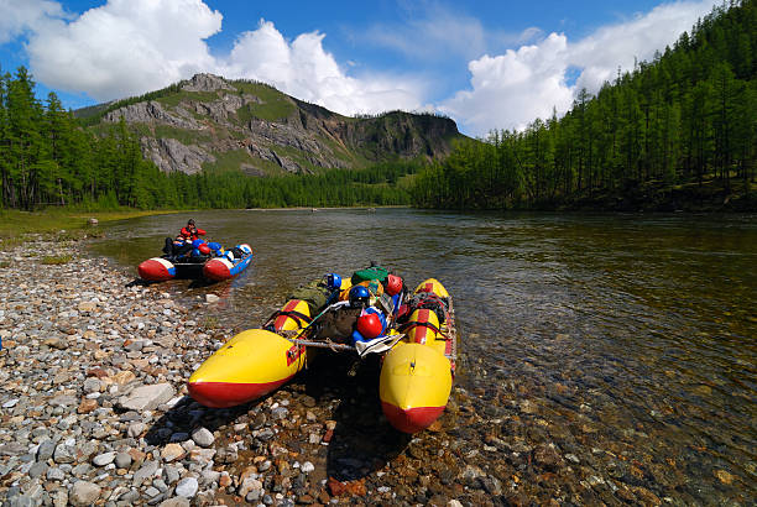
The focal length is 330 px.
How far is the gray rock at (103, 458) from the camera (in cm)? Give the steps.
Edges: (91, 462), (115, 456)
Real size ~ 34.6 cm
Apparent size = sqrt((115 - 91)**2 + (462 - 456)**2) = 25 px
Depth = focal length * real size / apparent size = 330 * 34.6 / 25 = 456.7 cm
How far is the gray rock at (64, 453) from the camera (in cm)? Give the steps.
Edges: (53, 453), (76, 453)
Real size ~ 31.0 cm
Apparent size = 76 - 53 = 23 px
Depth = focal length * real size / apparent size = 330 * 31.0 / 23 = 444.8 cm
